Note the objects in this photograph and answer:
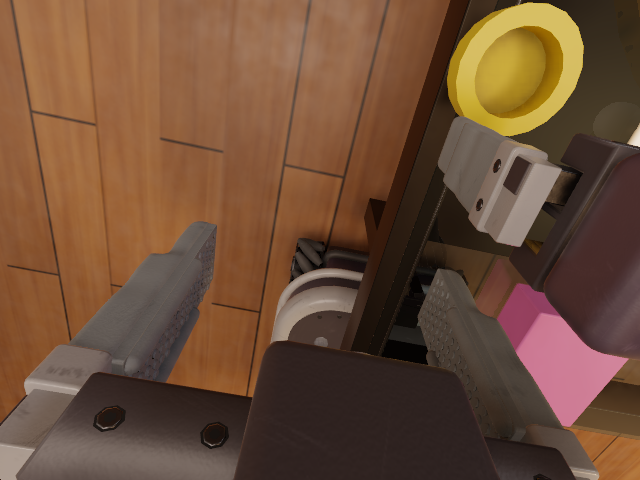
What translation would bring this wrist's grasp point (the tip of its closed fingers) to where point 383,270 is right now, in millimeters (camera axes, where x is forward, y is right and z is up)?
(227, 67, -18)

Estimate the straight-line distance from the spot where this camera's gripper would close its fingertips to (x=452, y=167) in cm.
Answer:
7.9

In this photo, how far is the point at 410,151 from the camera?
0.349 meters

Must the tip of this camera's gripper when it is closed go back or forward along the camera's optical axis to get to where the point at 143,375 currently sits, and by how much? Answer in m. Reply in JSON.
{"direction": "back", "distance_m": 0.063}

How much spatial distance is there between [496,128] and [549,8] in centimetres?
7.3

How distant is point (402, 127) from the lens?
709mm

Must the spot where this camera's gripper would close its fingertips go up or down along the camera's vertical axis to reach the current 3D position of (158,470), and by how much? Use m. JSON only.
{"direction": "down", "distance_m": 0.021}

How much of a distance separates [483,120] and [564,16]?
7.1 cm

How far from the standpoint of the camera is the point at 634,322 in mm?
85

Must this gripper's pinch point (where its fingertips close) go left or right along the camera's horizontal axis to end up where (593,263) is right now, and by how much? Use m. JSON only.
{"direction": "right", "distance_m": 0.071}

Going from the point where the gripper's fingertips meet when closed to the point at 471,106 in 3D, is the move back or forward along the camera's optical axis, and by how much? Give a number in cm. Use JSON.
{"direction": "forward", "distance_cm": 8.8}

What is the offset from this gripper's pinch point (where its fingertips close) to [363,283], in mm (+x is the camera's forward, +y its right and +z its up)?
(288, 53, -40)

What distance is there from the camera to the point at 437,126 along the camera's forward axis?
0.312 metres

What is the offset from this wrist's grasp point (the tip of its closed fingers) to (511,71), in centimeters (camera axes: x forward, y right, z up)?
(9.7, 13.5, 13.5)

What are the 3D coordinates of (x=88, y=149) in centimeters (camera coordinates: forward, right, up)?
(75.5, -49.0, 19.1)

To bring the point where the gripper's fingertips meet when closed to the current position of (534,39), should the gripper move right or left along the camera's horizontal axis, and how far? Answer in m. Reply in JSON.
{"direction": "right", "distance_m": 0.146}

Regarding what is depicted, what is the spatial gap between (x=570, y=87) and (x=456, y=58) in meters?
0.078

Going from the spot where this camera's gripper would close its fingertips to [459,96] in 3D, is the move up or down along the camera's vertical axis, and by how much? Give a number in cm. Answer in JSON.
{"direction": "up", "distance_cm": 11.2}

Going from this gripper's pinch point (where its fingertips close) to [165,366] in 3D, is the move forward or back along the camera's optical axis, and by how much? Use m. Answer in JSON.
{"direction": "back", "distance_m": 0.048}

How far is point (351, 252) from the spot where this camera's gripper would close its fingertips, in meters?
0.596
